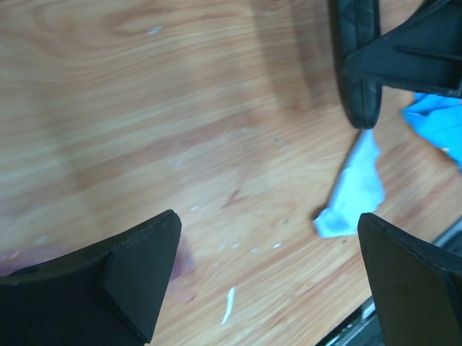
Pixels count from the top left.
Operator: How far apart are the fingertips and the blue cloth at column 442, row 118?
Robot: 36.9 cm
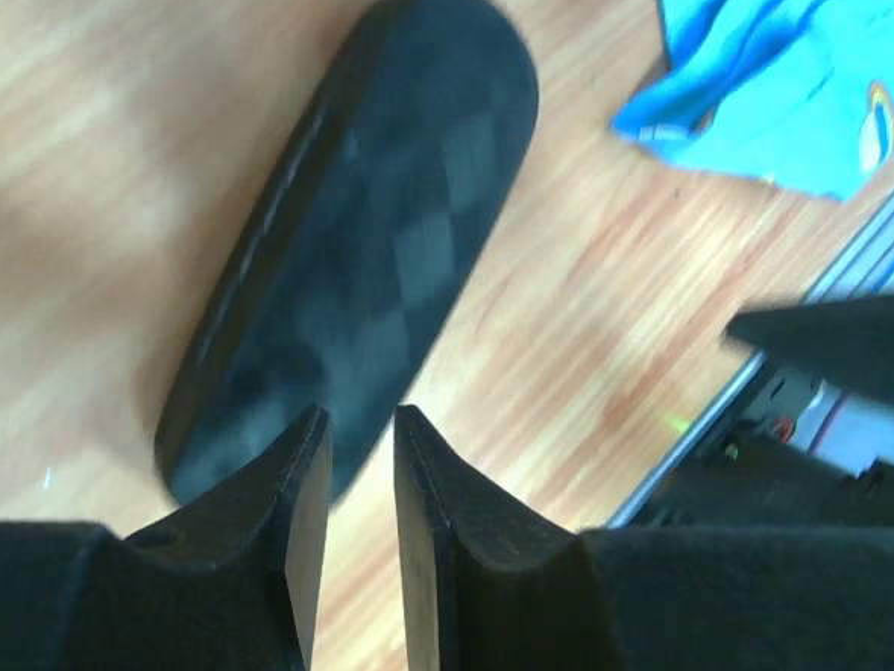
Operator: How far apart are the fingertips and the blue cloth at column 811, row 40?
Robot: 25.8 cm
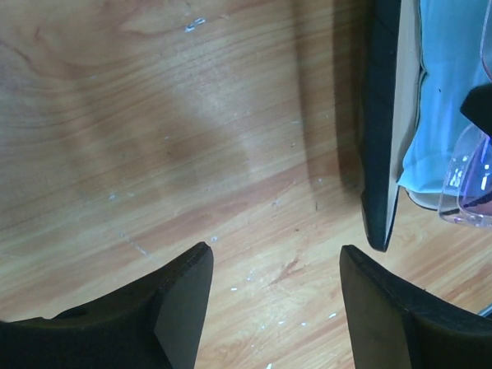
Operator: How far apart are the fingertips and the light blue cloth at column 452, row 18?
Robot: 15.1 cm
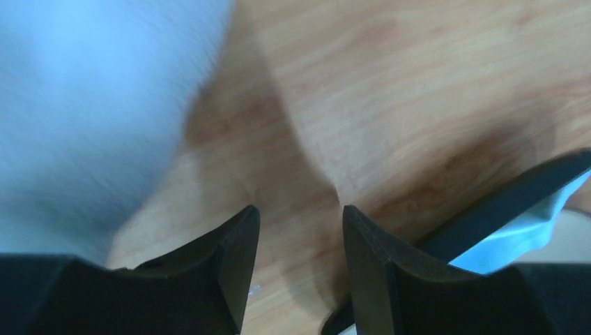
Operator: How far apart are the fingertips and the light blue cloth at column 524, row 235?
Robot: 12.3 cm
